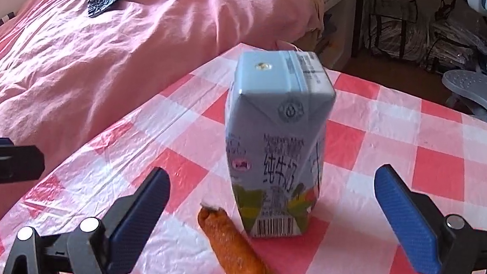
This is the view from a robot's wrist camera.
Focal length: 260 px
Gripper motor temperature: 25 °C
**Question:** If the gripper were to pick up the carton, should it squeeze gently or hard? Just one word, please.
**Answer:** Gently

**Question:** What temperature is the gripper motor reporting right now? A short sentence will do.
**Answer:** The gripper motor is reporting 25 °C.

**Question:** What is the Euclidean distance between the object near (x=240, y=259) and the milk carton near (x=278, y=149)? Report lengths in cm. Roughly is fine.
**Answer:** 9 centimetres

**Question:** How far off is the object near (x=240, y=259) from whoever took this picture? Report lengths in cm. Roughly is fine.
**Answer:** 15 centimetres

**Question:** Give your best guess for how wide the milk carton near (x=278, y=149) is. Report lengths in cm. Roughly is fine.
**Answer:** 5 centimetres

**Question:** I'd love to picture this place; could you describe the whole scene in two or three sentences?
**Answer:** A drink carton with Chinese writing stands on a red and white checked cloth, with a long orange-brown object lying in front of it. Pink fabric is spread out behind the cloth on the left, and some darker clutter is visible in the background on the right. Dark gripper fingers with blue inner pads reach in from both sides.

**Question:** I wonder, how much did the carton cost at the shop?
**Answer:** I can't tell the carton's price from the photo.

